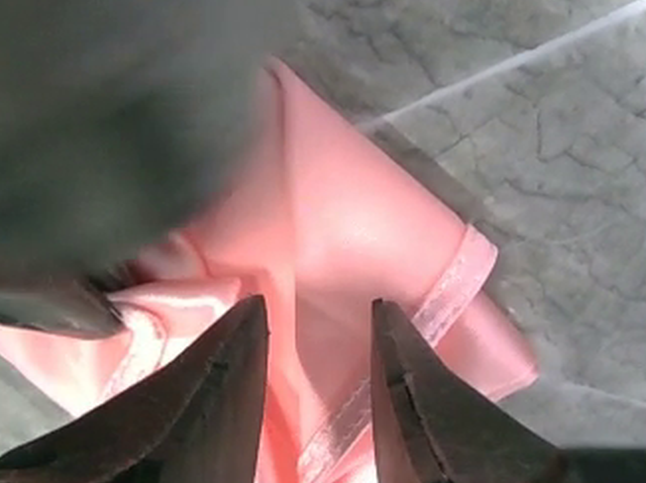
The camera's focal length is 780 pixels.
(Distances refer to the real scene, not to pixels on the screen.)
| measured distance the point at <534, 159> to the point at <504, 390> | 4.9 cm |
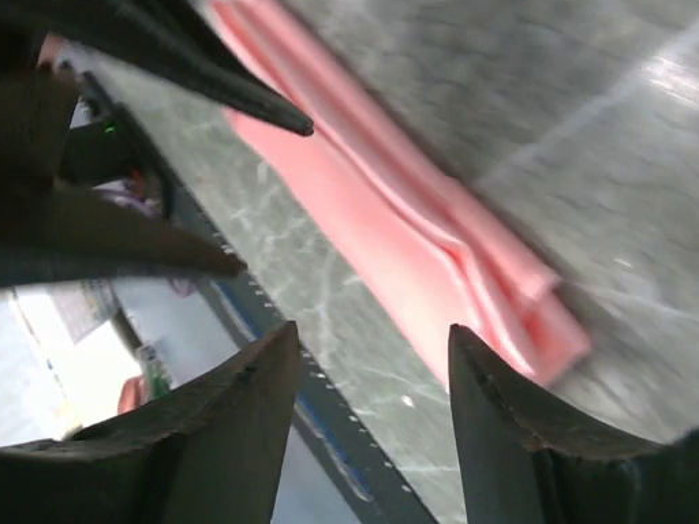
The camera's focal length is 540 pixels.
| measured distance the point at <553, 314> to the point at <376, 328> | 14.5 cm |
